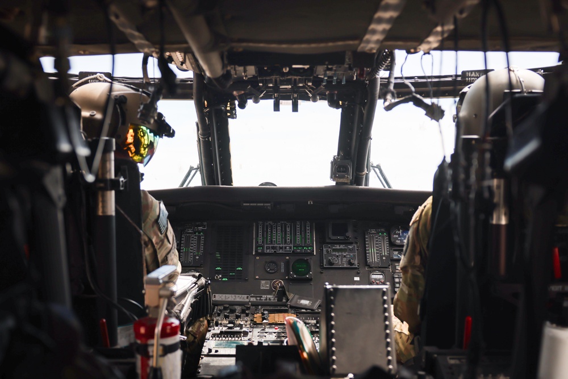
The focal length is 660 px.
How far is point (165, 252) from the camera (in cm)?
216.6
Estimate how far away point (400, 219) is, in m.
2.786
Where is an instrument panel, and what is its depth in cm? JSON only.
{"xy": [289, 255], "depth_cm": 275.4}
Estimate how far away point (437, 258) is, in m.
1.717
